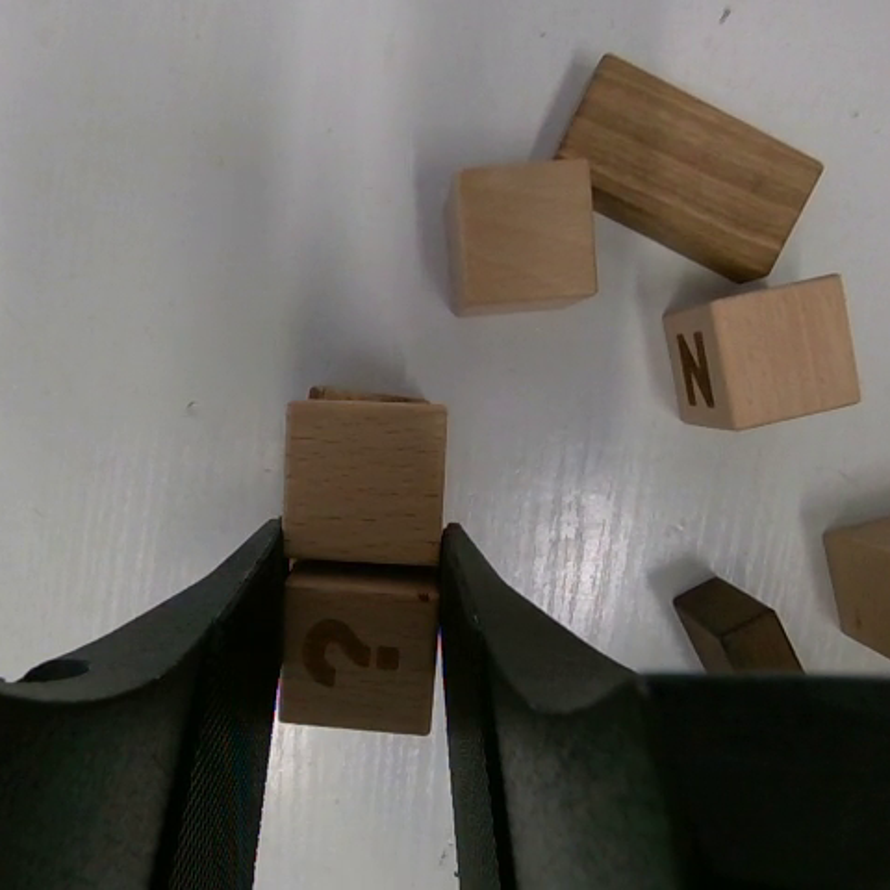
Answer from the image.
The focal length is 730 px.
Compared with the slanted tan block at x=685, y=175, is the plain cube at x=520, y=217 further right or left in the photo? left
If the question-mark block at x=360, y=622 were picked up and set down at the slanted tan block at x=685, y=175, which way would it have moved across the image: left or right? right
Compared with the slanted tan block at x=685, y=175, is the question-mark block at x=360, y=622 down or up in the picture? down
